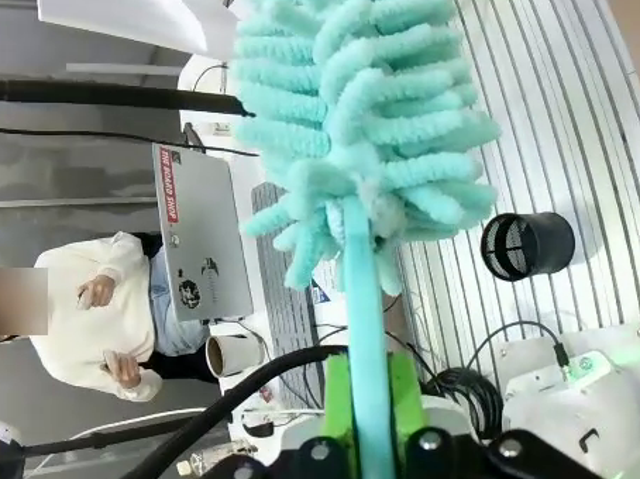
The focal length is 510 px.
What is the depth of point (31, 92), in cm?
33.4
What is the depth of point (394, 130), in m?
0.156
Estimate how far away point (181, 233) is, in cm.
92.6
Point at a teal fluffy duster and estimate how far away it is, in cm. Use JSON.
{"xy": [351, 69], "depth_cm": 15.1}
